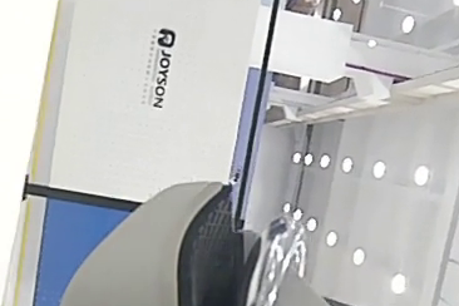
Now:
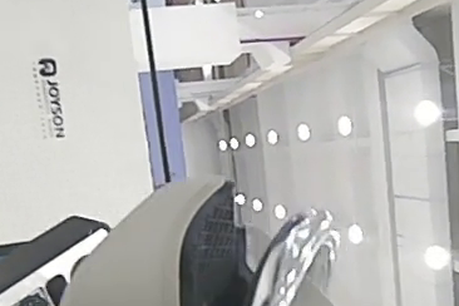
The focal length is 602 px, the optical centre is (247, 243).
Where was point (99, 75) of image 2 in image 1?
[210, 59]
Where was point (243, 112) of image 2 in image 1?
[327, 132]
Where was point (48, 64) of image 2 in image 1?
[167, 35]
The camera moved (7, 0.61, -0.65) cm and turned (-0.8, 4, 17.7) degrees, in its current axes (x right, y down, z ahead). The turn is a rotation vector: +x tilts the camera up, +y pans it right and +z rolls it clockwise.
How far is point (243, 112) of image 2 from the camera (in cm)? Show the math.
In image 1: (327, 132)
Lens distortion: small
Corrected for the turn = (327, 132) rotated by (0.8, -4, -17.7) degrees = (247, 111)
Disparity in x = 247 - 243 = 4 px, too small to triangulate
Depth: about 1203.3 cm
